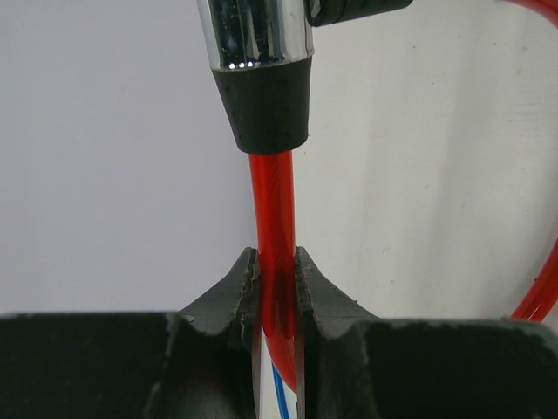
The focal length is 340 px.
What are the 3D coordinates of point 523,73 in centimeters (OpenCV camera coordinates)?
(13.9, -7.9, 19.3)

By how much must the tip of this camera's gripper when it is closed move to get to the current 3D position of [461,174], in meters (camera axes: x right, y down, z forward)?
(0.125, -0.045, 0.083)

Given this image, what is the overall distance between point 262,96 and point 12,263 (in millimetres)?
568

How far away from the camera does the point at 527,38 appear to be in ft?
0.626

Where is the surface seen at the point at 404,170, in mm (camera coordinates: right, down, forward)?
(104, -35, 283)

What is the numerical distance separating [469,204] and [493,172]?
0.027 metres

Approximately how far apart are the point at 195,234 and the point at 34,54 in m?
0.332

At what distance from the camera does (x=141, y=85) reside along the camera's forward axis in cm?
50.0

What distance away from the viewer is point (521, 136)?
0.641 ft

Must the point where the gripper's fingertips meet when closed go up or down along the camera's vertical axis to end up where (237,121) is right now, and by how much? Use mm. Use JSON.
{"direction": "up", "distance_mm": 41}

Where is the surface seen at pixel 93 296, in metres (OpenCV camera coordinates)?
(-0.295, 0.132, 0.538)

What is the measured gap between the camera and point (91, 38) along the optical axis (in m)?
0.466

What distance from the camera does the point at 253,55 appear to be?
0.073m

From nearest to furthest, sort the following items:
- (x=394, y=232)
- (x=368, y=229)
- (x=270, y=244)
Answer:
1. (x=270, y=244)
2. (x=394, y=232)
3. (x=368, y=229)

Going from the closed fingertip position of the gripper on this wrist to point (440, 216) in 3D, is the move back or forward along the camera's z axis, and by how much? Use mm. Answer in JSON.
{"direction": "forward", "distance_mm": 102}

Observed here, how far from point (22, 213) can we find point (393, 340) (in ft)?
1.914

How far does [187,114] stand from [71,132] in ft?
0.537

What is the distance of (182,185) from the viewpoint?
55.1cm

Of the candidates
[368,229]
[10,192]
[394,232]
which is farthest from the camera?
[10,192]

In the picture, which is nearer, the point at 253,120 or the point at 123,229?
the point at 253,120

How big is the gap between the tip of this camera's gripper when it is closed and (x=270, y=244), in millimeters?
41

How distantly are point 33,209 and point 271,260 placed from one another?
51.0 centimetres

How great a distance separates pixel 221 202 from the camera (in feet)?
1.903

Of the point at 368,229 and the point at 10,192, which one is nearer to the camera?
the point at 368,229

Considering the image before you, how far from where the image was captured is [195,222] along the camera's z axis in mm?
572

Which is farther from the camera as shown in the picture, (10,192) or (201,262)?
(201,262)

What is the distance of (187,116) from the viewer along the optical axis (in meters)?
0.532
